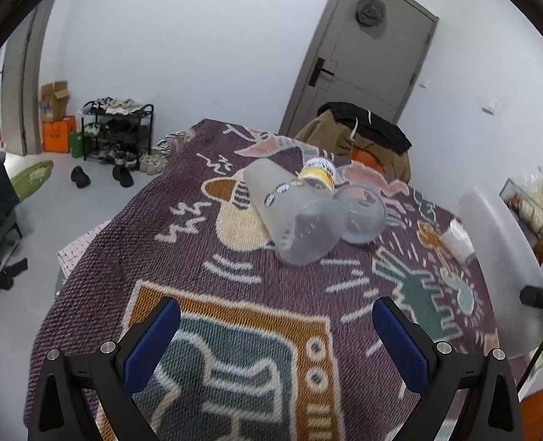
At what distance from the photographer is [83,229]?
1.02 m

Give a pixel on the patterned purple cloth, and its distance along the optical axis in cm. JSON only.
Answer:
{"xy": [198, 270], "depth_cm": 21.3}

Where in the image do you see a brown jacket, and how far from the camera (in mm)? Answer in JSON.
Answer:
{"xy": [351, 136], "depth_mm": 1028}

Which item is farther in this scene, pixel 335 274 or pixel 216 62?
pixel 216 62

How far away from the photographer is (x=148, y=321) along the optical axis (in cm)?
8.1

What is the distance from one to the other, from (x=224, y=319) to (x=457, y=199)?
1.31m

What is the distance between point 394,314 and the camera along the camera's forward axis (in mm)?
87

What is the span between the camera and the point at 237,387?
0.445 ft

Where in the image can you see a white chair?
(504, 244)

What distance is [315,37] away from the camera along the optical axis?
122.8 cm

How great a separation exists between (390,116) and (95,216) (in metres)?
2.28

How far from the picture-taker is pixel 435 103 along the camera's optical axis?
3.745 ft

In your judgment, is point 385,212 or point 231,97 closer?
point 385,212

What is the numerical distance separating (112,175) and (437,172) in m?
2.25

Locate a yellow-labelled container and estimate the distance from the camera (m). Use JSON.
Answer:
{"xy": [320, 173], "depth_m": 0.331}

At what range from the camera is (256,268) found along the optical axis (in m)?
0.24

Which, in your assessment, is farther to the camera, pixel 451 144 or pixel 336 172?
pixel 451 144

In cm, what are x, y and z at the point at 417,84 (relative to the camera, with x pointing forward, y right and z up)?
(132.9, 116.3, 111.3)

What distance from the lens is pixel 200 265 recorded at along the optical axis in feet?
0.71

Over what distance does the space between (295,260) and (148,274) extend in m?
0.15

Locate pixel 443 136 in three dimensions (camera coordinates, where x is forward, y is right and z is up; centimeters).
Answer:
(108.0, 107.8, 54.5)
